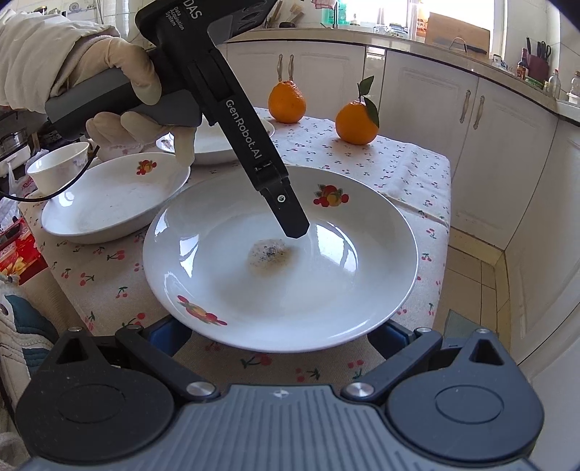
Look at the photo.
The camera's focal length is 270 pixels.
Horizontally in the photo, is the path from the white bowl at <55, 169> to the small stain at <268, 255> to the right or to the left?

Right.

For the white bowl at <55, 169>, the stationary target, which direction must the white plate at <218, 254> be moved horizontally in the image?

Left.

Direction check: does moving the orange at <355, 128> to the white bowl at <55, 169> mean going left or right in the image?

Left.

